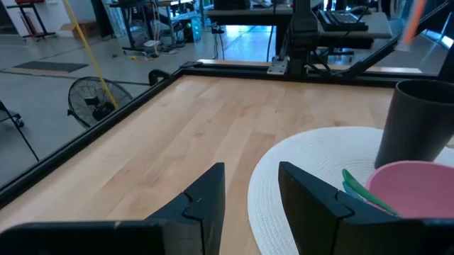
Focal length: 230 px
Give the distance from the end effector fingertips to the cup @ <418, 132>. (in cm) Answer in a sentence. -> The fingertips are 26.9 cm from the cup @ <418, 132>.
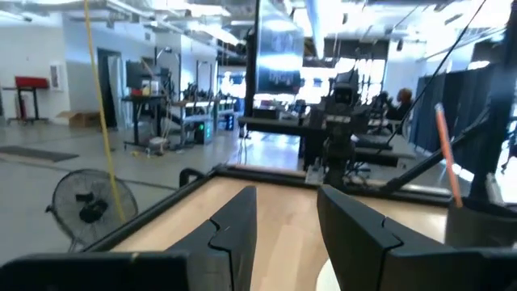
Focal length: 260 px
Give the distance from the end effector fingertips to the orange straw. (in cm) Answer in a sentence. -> The fingertips are 40.8 cm from the orange straw.
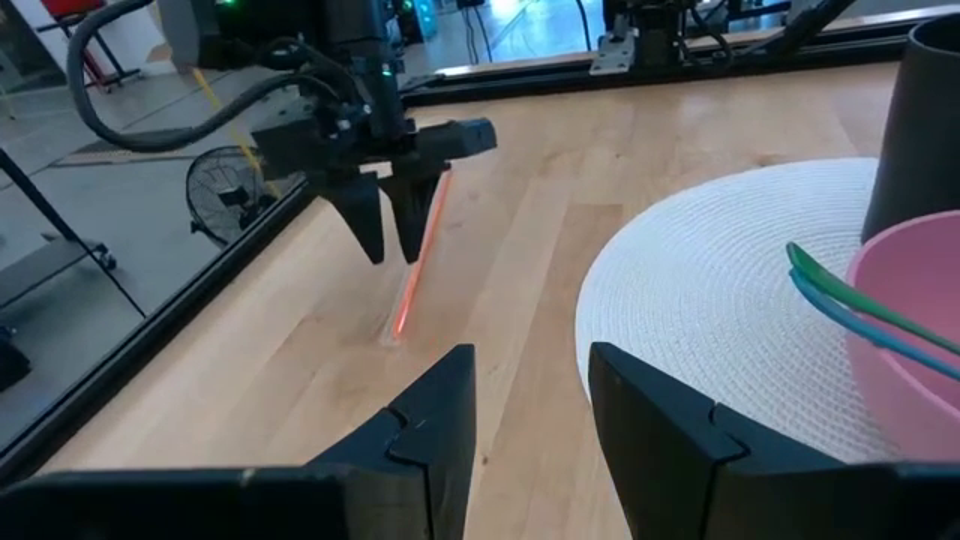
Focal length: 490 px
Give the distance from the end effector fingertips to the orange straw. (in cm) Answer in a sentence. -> The fingertips are 28.5 cm from the orange straw.
